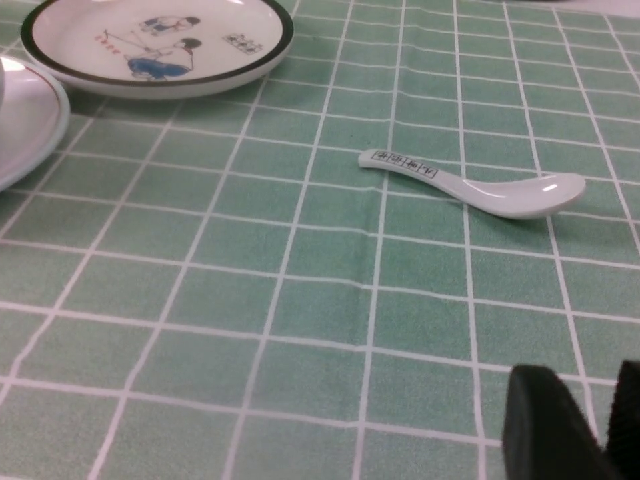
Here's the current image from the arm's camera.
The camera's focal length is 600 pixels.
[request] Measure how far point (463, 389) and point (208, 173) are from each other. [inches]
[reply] 7.9 in
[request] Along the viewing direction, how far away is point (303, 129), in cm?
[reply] 41.2 cm
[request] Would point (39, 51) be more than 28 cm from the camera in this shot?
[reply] Yes
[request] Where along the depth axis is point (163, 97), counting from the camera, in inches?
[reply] 15.9 in
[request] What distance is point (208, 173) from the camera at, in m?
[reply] 0.371 m
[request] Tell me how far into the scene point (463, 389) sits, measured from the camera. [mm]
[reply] 262 mm
